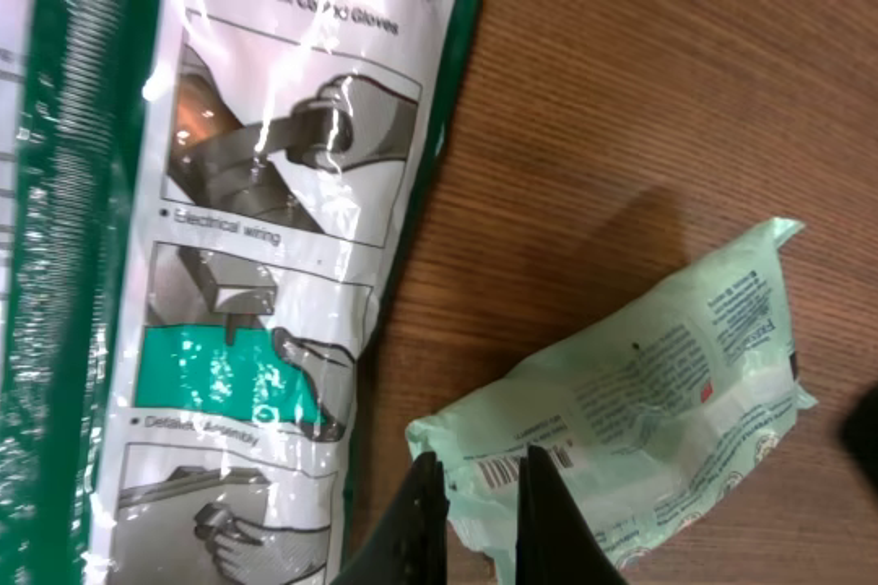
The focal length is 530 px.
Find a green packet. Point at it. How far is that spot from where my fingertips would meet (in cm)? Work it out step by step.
Where the fingertips would meet: at (479, 480), depth ~ 9.5 cm
Green packet: at (657, 400), depth ~ 14.4 cm
Ahead = object depth - fingertip depth = 14.4 - 9.5 = 4.9 cm
Right of the fingertips ~ 4.8 cm
Down from the fingertips ~ -0.4 cm
Straight-line distance = sqrt(ahead**2 + right**2 + down**2) = sqrt(4.9**2 + 4.8**2 + (-0.4)**2) = 6.9 cm
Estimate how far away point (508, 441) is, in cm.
13.5
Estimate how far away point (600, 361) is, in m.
0.146
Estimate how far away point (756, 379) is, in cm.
15.4
